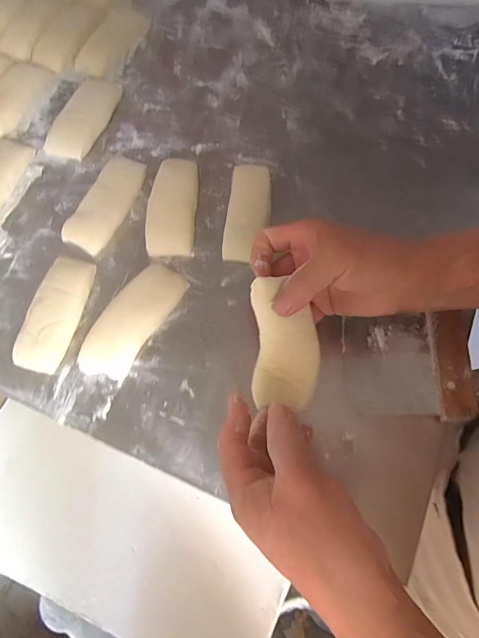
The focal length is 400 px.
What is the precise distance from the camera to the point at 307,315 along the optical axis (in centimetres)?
32.5

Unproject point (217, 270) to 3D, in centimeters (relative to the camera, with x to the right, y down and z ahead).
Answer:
(-2.3, -5.1, 41.8)

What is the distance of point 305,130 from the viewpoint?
48.1 centimetres

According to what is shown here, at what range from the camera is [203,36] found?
547 mm

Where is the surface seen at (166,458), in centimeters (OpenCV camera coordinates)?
(-6.4, 12.2, 35.1)

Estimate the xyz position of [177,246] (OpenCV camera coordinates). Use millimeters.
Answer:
(-65, -75, 421)

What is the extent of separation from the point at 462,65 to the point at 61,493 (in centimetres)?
108.7

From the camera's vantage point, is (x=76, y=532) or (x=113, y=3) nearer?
(x=113, y=3)

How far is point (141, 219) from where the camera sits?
17.30 inches

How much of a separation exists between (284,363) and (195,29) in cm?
49.5

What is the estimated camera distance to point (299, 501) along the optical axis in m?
0.226

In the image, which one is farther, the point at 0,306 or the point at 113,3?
the point at 113,3

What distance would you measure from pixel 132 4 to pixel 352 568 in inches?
27.31

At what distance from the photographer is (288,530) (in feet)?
0.732

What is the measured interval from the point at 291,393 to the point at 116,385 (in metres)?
0.163

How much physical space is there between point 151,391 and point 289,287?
6.48 inches

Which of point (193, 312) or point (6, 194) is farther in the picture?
point (6, 194)

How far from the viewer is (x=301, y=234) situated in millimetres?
327

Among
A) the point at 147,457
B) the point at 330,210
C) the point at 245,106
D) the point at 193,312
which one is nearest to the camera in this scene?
the point at 147,457

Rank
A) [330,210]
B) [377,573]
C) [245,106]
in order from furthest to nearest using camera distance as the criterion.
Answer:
[245,106]
[330,210]
[377,573]

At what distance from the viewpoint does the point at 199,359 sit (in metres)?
0.381

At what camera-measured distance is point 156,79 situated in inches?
20.17

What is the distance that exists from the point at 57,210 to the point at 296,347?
1.010 feet
